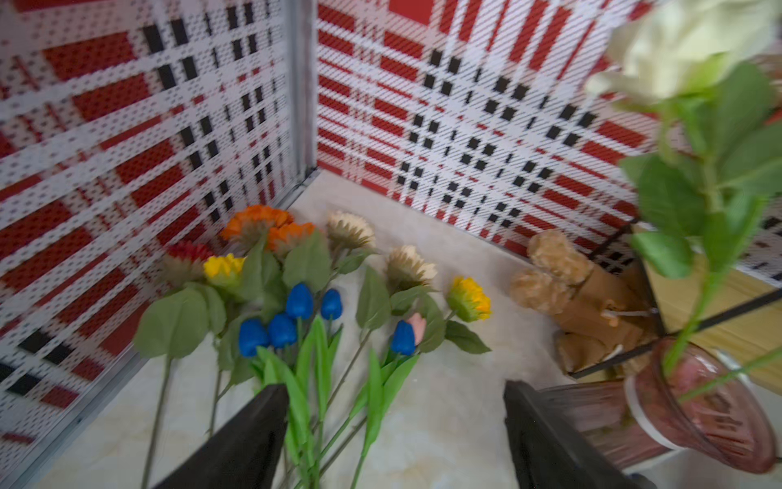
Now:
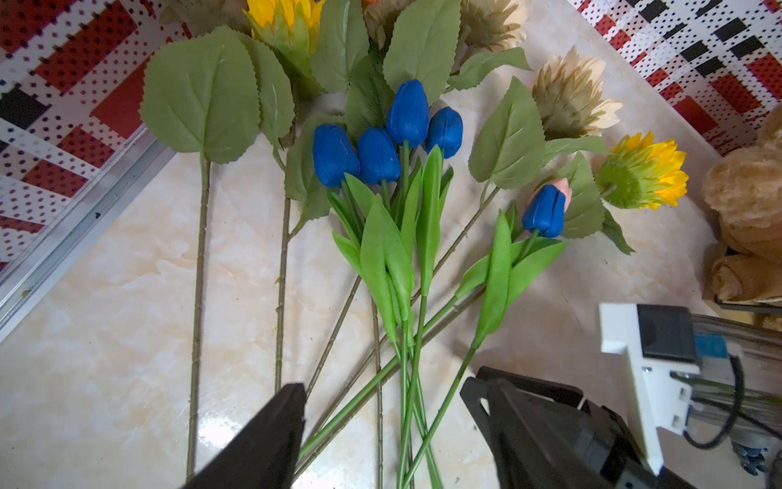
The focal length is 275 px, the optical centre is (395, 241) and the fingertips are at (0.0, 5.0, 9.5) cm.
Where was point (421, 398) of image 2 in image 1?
out of view
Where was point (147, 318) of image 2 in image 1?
out of view
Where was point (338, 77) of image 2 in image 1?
[258, 290]
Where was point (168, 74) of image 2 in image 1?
[153, 316]
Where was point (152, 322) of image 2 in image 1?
out of view
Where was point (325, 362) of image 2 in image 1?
out of view
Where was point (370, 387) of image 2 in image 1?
out of view
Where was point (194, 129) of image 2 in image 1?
[164, 341]
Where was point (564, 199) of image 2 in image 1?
[412, 327]
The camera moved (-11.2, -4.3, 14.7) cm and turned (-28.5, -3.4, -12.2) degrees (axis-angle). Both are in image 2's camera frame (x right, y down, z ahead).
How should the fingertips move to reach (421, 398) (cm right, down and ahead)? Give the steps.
Same point in image 1: out of view, so can't triangulate
Estimated depth: about 23.0 cm
Right of the camera: about 2.2 cm
Down from the camera: about 12.3 cm
Offset = (right, down, depth) - fingertips = (2.2, 12.3, 23.0) - (0.0, 5.0, 9.5) = (2.2, 7.3, 13.5) cm
Between the fingers? no
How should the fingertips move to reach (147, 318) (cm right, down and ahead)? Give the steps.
Same point in image 1: out of view, so can't triangulate
Estimated depth: about 19.7 cm
Right of the camera: about -17.8 cm
Down from the camera: about 5.2 cm
Offset = (right, down, depth) - fingertips = (-17.8, 5.2, 19.7) - (0.0, 5.0, 9.5) = (-17.8, 0.2, 10.2) cm
Between the fingers? no
